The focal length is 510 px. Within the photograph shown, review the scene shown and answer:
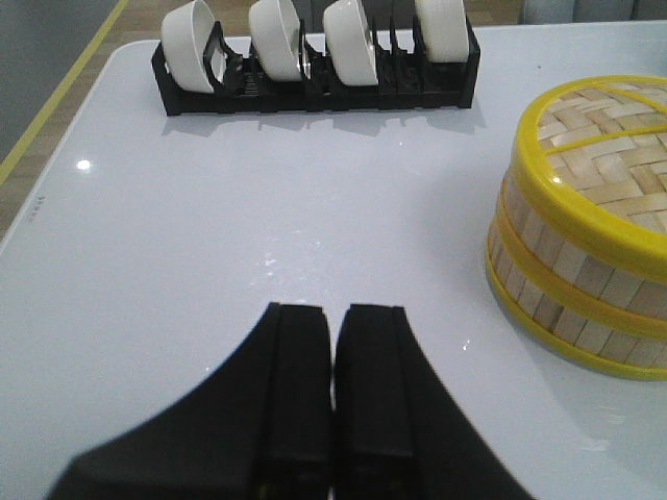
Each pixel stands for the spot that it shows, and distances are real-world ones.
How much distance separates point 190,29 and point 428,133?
1.035 feet

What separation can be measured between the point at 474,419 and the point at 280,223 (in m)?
0.262

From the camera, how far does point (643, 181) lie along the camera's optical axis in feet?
1.103

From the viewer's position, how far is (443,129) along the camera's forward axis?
0.639 meters

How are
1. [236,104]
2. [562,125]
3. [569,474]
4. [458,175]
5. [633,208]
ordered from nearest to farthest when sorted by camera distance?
[633,208], [569,474], [562,125], [458,175], [236,104]

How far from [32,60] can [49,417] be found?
2213 millimetres

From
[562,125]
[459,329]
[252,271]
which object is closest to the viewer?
[562,125]

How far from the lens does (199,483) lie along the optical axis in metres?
0.062

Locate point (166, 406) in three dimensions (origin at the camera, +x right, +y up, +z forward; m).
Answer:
(-0.124, -0.133, 0.379)

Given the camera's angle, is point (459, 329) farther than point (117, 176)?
No

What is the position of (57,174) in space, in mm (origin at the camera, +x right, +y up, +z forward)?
(-323, 61, 601)

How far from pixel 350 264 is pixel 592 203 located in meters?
0.222

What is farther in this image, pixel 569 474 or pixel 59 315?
pixel 59 315

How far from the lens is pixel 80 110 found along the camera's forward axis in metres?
0.693

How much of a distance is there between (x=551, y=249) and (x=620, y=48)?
1.801 ft

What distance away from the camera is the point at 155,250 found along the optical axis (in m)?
0.511

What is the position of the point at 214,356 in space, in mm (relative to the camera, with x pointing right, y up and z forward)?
(-99, -107, 422)

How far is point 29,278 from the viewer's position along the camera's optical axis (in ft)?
1.614

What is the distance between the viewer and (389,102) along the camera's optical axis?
0.662 m

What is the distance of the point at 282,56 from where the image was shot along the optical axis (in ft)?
2.080

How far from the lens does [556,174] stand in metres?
0.358

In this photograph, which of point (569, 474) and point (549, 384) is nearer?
point (569, 474)

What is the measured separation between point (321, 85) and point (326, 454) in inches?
25.07
